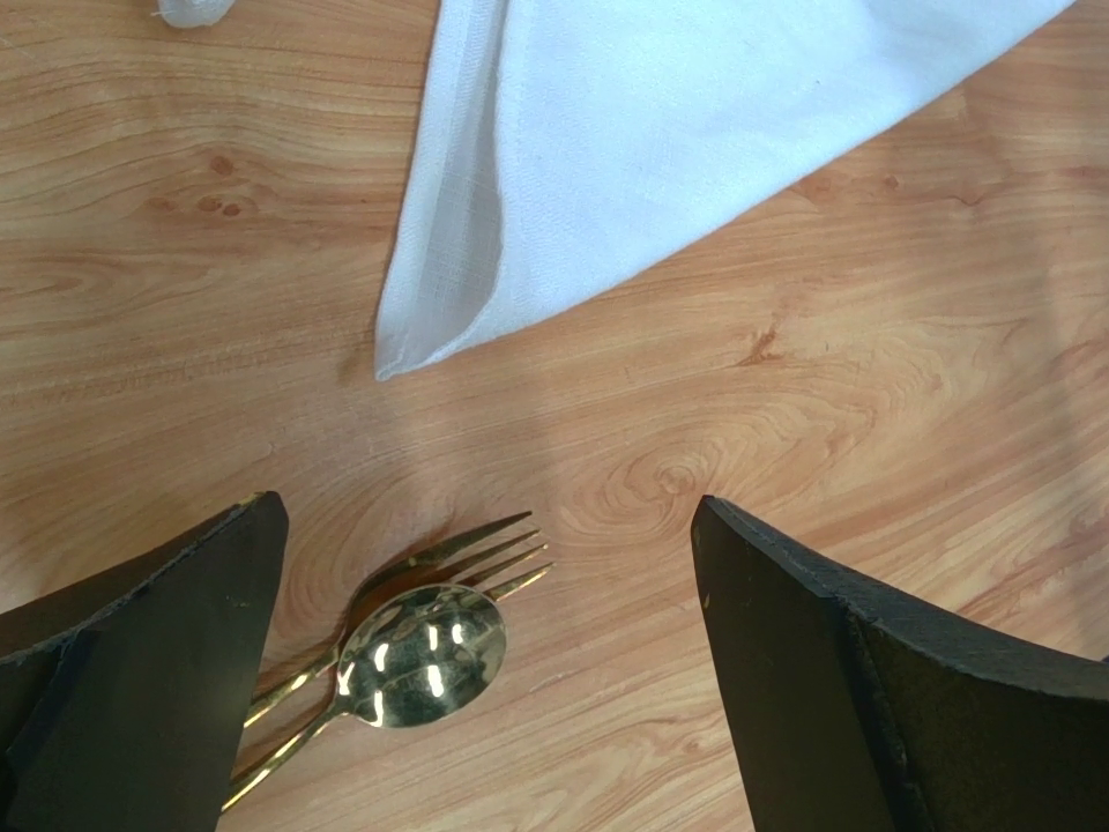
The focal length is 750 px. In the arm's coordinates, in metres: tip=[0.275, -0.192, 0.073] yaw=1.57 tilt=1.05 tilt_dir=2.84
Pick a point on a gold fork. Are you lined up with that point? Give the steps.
Gold fork: at (416, 570)
Spot straight below the gripper: (377, 510)
Gap right in the picture ≈ 0.012 m
Gap up in the picture ≈ -0.016 m
Picture right, in the arm's axes = (cos(yaw), sin(yaw)) = (cos(1.57), sin(1.57)) = (0.001, 1.000)
Picture up, in the arm's axes = (-sin(yaw), cos(yaw)) = (-1.000, 0.001)
Move = gap right × picture right + gap up × picture up = 0.012 × (0.001, 1.000) + (-0.016) × (-1.000, 0.001) = (0.016, 0.012) m
Goal = tip + move = (0.275, -0.192) + (0.016, 0.012) = (0.291, -0.180) m
Distance to move = √(0.016² + 0.012²) = 0.02000 m
Lined up (within 0.02 m)? 0.02000 ≥ 0.02, so no
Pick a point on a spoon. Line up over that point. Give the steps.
Spoon: at (426, 648)
Spot straight below the gripper: (377, 510)
Gap right in the picture ≈ 0.010 m
Gap up in the picture ≈ -0.035 m
Picture right, in the arm's axes = (cos(yaw), sin(yaw)) = (cos(1.57), sin(1.57)) = (0.001, 1.000)
Picture up, in the arm's axes = (-sin(yaw), cos(yaw)) = (-1.000, 0.001)
Move = gap right × picture right + gap up × picture up = 0.010 × (0.001, 1.000) + (-0.035) × (-1.000, 0.001) = (0.035, 0.010) m
Goal = tip + move = (0.275, -0.192) + (0.035, 0.010) = (0.310, -0.182) m
Distance to move = √(0.035² + 0.010²) = 0.036 m
Lined up to begin with (within 0.02 m)? 0.036 ≥ 0.02, so no
